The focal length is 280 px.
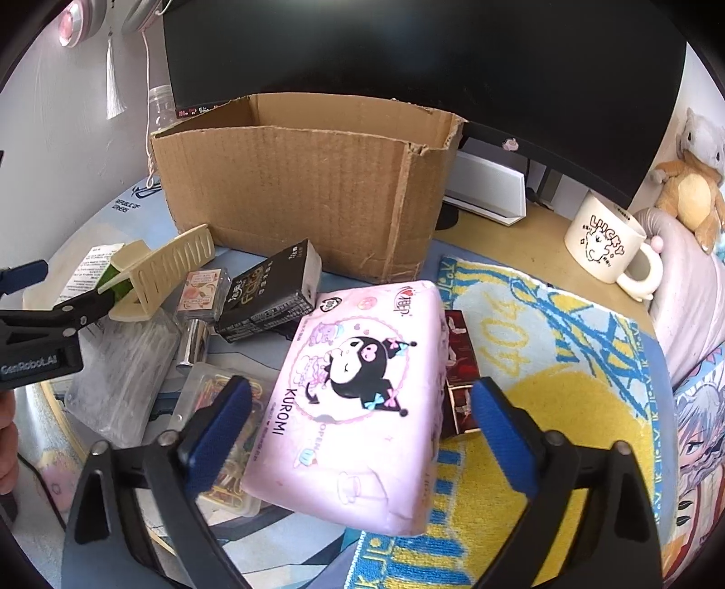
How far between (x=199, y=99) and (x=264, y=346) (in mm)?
351

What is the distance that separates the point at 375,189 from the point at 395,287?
2.04 inches

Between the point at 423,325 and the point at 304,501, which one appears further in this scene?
the point at 423,325

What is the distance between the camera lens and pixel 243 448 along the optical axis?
0.340 feet

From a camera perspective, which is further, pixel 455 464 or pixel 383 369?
pixel 455 464

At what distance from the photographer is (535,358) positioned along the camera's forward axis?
0.547 ft

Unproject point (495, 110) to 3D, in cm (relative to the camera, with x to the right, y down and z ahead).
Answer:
(12.7, -18.1, 19.6)

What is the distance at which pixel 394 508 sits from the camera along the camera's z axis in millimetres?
64

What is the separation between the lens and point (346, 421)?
0.290ft

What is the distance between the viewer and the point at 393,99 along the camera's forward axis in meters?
0.215

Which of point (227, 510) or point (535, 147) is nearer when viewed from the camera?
point (227, 510)

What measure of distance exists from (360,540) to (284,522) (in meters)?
0.037

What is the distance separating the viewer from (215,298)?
0.157 meters

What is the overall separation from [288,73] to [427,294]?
0.923ft

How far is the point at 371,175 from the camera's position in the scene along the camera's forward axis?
130 mm

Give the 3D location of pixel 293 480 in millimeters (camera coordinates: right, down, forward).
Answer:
(-22, 59, 76)

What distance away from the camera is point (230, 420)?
8.2cm
